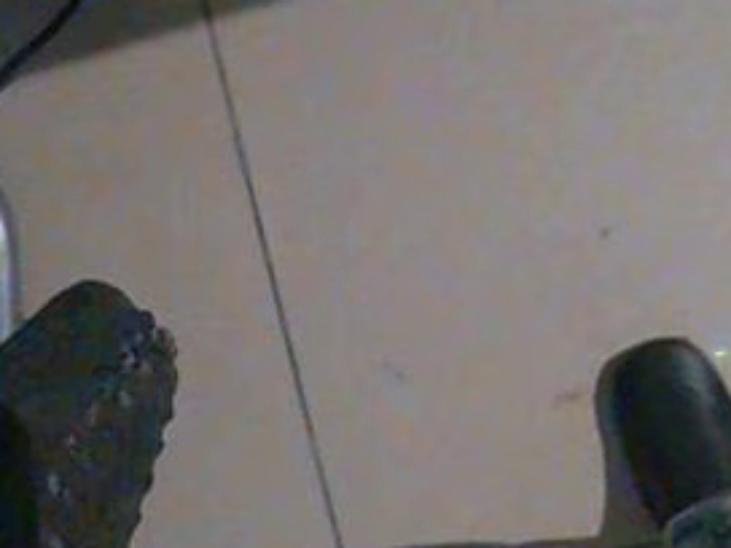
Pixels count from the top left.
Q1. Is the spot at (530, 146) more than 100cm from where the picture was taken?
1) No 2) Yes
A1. 1) No

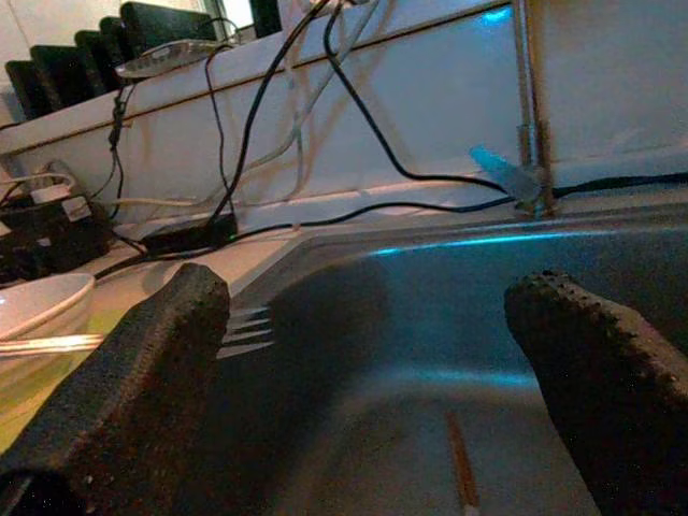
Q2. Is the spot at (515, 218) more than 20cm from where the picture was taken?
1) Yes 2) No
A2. 1) Yes

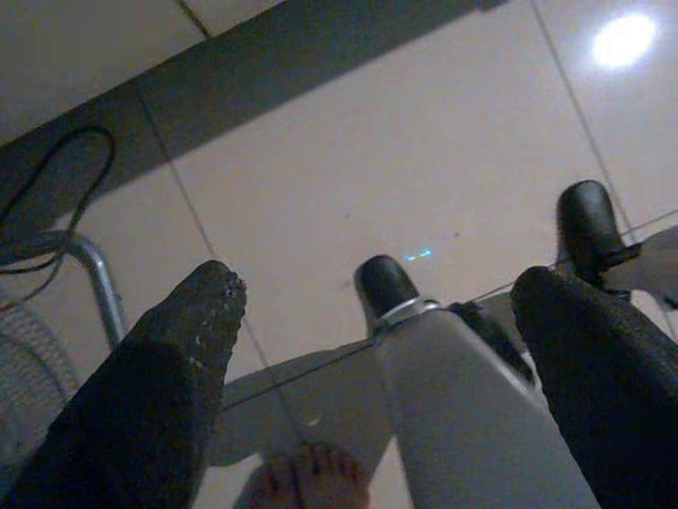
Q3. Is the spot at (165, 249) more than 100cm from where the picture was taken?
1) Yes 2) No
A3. 2) No

